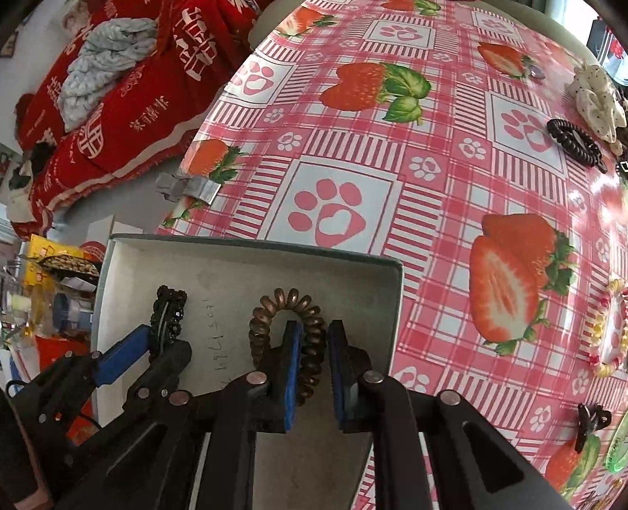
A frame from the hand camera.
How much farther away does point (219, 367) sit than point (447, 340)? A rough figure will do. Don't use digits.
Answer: two centimetres
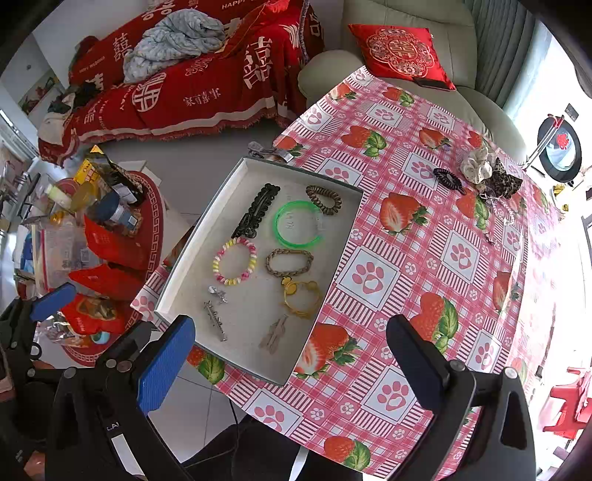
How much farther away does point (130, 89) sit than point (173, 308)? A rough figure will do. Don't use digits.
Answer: fifty-seven centimetres
